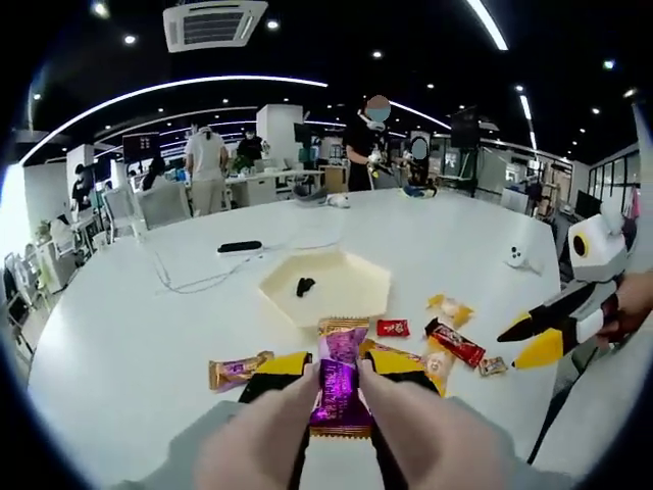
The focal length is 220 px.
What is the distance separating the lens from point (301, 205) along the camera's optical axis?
0.956 metres

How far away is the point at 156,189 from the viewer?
3.881 ft

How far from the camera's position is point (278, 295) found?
33.7 cm

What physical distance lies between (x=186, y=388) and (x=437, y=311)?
0.370 meters

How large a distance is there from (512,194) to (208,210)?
5686 millimetres

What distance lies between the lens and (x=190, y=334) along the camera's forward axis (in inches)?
9.84

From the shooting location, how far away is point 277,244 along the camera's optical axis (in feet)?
1.806

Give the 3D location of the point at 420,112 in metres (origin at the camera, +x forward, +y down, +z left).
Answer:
(4.341, -3.532, -2.227)

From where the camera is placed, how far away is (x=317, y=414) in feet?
0.289

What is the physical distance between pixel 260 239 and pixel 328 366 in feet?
1.714

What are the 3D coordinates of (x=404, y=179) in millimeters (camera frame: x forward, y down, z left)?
(1621, -588, -578)

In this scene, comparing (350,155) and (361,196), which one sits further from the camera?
(350,155)

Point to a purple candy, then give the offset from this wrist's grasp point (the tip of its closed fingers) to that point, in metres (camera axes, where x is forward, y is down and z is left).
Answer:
(338, 386), offset (-0.022, 0.024, -0.005)

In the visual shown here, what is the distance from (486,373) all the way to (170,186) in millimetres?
1908

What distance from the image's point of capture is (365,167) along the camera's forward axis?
1.460 m

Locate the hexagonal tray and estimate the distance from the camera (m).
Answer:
(372, 278), 0.378 m

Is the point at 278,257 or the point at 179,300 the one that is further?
the point at 278,257

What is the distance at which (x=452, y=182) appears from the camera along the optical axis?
1628 millimetres

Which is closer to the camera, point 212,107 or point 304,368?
point 304,368
